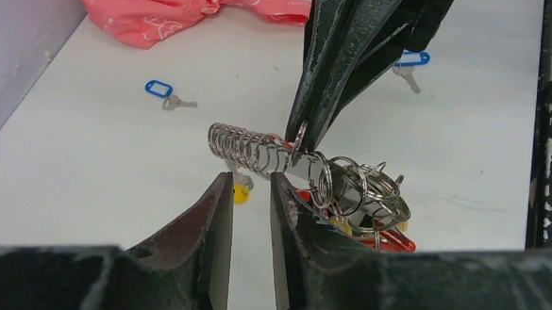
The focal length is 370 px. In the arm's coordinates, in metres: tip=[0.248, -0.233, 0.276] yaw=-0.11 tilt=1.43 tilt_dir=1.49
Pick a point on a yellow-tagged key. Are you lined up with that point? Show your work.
Yellow-tagged key: at (241, 189)
Spot straight below the gripper: (314, 284)
Gap right in the picture: about -0.075 m
Gap up in the picture: about 0.105 m
Picture right, in the arm's axes = (cos(yaw), sin(yaw)) = (cos(-0.11), sin(-0.11)) = (0.994, -0.110)
Picture up, in the arm's axes = (-sin(yaw), cos(yaw)) = (0.110, 0.994)
Move = gap right * picture right + gap up * picture up = -0.075 * (0.994, -0.110) + 0.105 * (0.110, 0.994) = (-0.063, 0.113) m
Goal = tip + move = (0.248, -0.233) + (-0.063, 0.113) = (0.185, -0.120) m
Length of the move = sqrt((-0.063)^2 + 0.113^2) = 0.129 m
Lined up (within 0.02 m)? 0.129 >= 0.02, so no
